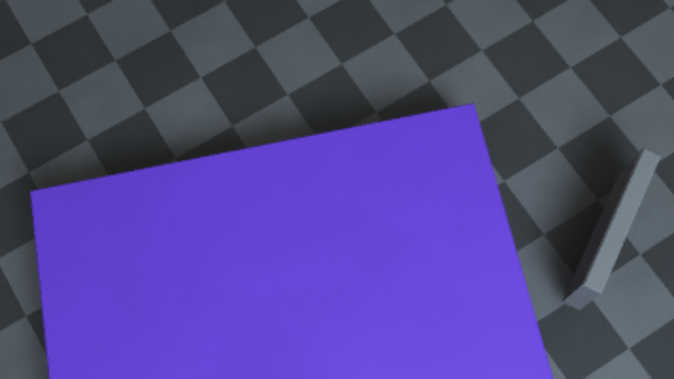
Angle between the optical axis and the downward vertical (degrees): 21 degrees
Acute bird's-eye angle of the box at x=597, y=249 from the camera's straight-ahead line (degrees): 31 degrees
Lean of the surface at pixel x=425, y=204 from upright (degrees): 90 degrees
